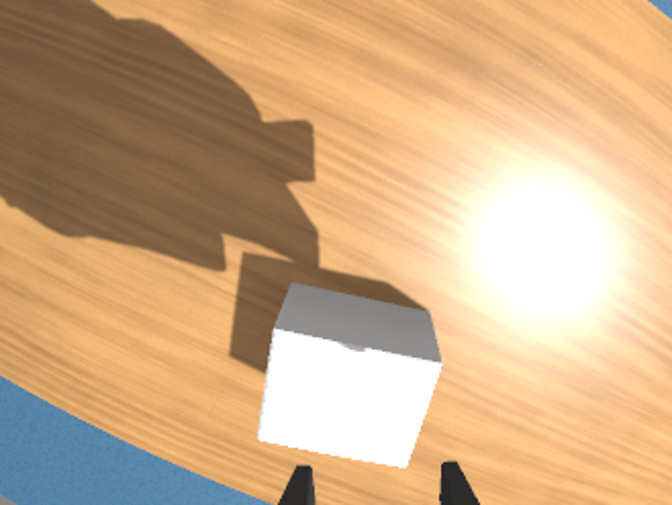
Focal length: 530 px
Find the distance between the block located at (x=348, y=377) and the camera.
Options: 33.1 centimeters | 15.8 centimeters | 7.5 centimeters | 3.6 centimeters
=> 15.8 centimeters
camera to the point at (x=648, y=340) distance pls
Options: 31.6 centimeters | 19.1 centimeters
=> 19.1 centimeters
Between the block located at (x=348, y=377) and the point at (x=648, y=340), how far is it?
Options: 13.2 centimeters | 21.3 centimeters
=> 13.2 centimeters
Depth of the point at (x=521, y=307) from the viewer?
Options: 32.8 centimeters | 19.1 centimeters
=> 19.1 centimeters
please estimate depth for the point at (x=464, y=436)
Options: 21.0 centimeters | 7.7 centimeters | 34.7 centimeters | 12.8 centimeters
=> 21.0 centimeters
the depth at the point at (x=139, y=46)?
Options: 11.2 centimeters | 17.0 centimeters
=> 17.0 centimeters
